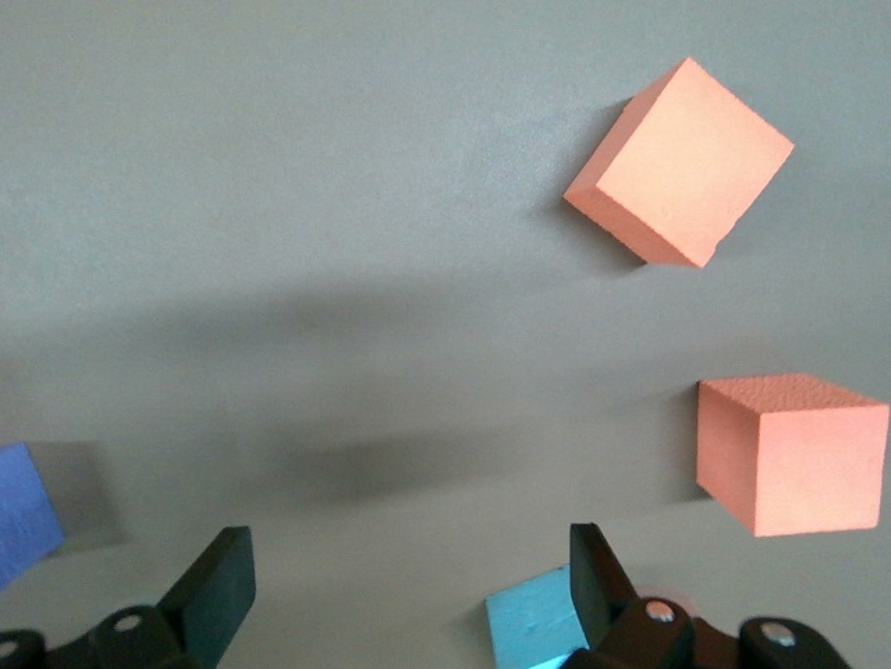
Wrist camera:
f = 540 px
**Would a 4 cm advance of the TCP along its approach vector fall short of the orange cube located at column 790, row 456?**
Yep.

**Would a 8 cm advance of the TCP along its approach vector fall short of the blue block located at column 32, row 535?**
Yep.

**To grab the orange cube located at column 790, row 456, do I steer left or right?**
Right.

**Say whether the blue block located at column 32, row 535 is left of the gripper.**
Yep.

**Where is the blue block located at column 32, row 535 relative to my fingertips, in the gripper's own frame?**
21.0 cm to the left, 6.0 cm down and 11.7 cm forward.

